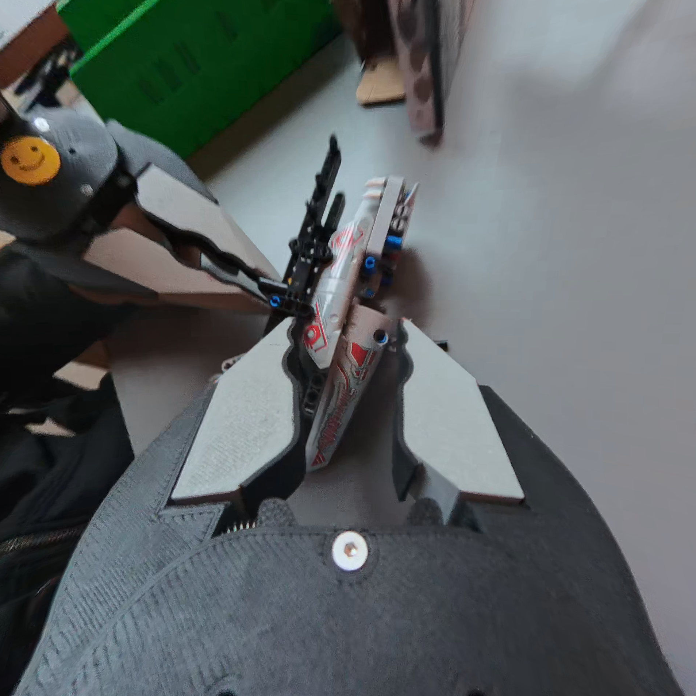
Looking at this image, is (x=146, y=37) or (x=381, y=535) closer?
(x=381, y=535)

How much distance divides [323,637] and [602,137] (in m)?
0.282

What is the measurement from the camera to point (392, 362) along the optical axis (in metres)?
0.185

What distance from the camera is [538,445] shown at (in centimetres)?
7.3

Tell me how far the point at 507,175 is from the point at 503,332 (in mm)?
116

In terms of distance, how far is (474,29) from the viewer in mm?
257

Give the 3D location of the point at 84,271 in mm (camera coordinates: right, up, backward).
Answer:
(-136, 39, -153)

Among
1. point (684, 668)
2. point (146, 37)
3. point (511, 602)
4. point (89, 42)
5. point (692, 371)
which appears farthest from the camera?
point (89, 42)

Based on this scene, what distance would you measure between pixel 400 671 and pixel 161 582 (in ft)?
0.122

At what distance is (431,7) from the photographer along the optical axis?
0.562 feet

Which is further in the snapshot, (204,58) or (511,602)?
(204,58)

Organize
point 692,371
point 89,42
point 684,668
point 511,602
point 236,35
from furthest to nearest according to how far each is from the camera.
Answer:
point 89,42
point 236,35
point 692,371
point 684,668
point 511,602

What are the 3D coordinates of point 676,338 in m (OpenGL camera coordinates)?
(0.161, 0.005, -0.143)

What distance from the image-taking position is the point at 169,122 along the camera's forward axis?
305 mm

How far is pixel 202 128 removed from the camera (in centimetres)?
32.5

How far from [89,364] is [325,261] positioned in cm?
110.2

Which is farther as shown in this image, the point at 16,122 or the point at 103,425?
the point at 103,425

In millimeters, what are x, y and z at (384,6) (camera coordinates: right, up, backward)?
(34, 311, -269)

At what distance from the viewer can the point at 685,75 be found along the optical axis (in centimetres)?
18.3

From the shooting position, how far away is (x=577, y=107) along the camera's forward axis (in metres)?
0.200

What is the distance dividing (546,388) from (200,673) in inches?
6.72

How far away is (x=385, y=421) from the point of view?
175 mm

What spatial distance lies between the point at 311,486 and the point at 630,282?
210mm
